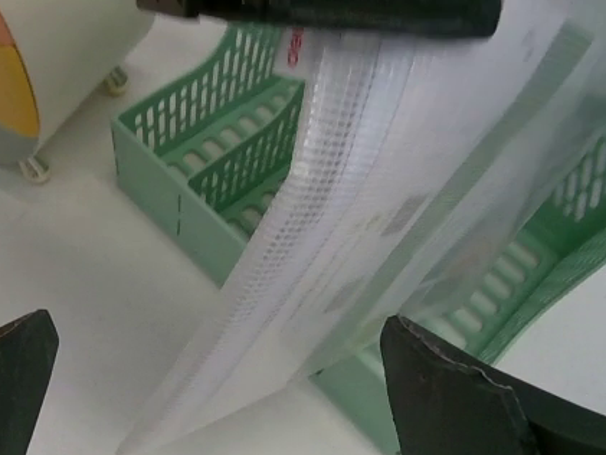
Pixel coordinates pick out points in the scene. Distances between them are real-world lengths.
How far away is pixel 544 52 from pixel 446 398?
0.521 ft

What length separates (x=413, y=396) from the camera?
0.125m

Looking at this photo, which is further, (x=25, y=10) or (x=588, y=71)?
(x=25, y=10)

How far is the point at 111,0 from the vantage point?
16.20 inches

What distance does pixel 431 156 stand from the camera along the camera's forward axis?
207 millimetres

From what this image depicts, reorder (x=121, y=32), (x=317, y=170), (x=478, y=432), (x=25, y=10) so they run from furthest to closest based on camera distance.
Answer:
(x=121, y=32) > (x=25, y=10) > (x=317, y=170) > (x=478, y=432)

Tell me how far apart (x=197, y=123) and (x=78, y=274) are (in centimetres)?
18.0

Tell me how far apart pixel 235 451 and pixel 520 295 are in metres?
0.279

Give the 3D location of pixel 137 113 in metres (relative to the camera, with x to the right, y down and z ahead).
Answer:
(-0.132, -0.091, 0.443)

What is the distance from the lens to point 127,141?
426 mm

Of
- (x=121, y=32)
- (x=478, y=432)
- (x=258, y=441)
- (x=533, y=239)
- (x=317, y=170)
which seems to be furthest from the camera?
(x=533, y=239)

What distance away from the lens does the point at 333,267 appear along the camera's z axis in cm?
21.5

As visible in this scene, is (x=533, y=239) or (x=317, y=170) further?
(x=533, y=239)

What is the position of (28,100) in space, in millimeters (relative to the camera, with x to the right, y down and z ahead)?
(-182, -85, 362)

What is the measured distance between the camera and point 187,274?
463 mm

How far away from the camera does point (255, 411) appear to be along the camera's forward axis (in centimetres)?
41.5

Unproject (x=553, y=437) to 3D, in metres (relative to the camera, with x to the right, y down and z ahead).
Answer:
(0.032, 0.027, 0.074)

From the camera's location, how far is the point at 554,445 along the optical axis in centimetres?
7.2

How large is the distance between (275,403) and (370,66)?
0.325m

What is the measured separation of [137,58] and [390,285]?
0.410 metres

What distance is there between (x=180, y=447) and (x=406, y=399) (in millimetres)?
305

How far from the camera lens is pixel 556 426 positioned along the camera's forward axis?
80 millimetres

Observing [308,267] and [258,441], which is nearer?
[308,267]
